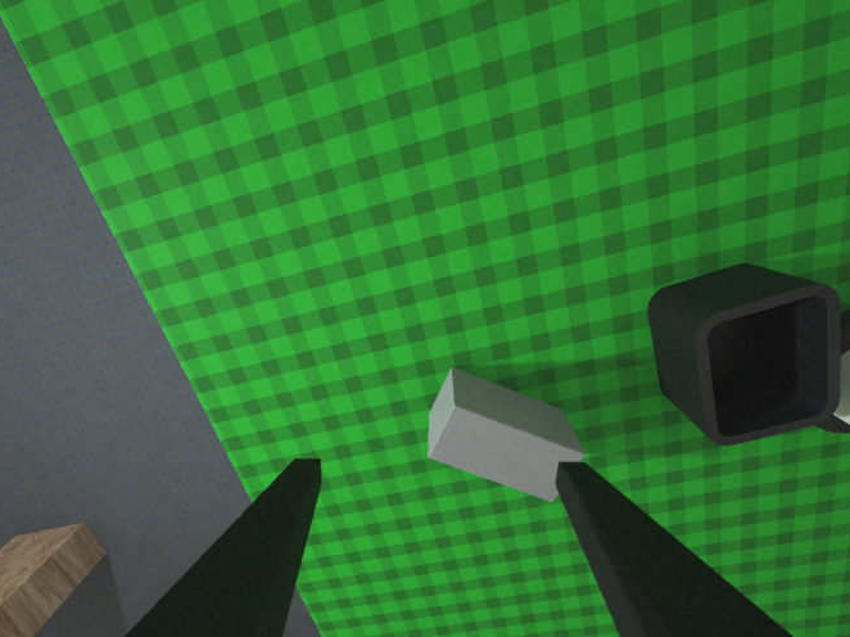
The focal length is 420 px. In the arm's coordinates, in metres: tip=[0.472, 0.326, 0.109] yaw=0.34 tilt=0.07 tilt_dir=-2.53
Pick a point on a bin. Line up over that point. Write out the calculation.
Bin: pixel (747, 353)
Going straight down, the gripper lands at: (438, 290)
Offset right in the image ≈ 0.221 m
Offset up in the image ≈ -0.038 m
Image right, in the arm's axes = (cos(yaw), sin(yaw)) = (cos(0.34), sin(0.34)) = (0.943, 0.333)
Image up, in the arm's axes = (-sin(yaw), cos(yaw)) = (-0.333, 0.943)
Move = offset right · image right + offset up · image up = 0.221 · (0.943, 0.333) + (-0.038) · (-0.333, 0.943) = (0.221, 0.038) m
Goal = tip + move = (0.472, 0.326) + (0.221, 0.038) = (0.693, 0.364) m
Length of the move = √(0.221² + 0.038²) = 0.224 m
Lined up before the move (within 0.02 m)? 0.224 ≥ 0.02, so no
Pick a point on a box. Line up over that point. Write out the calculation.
Box: pixel (501, 434)
Going straight down, the gripper lands at: (438, 290)
Offset right in the image ≈ 0.044 m
Offset up in the image ≈ -0.079 m
Image right, in the arm's axes = (cos(yaw), sin(yaw)) = (cos(0.34), sin(0.34)) = (0.943, 0.333)
Image up, in the arm's axes = (-sin(yaw), cos(yaw)) = (-0.333, 0.943)
Move = offset right · image right + offset up · image up = 0.044 · (0.943, 0.333) + (-0.079) · (-0.333, 0.943) = (0.068, -0.060) m
Goal = tip + move = (0.472, 0.326) + (0.068, -0.060) = (0.540, 0.266) m
Length of the move = √(0.068² + (-0.060)²) = 0.091 m
Lined up before the move (within 0.02 m)? 0.091 ≥ 0.02, so no
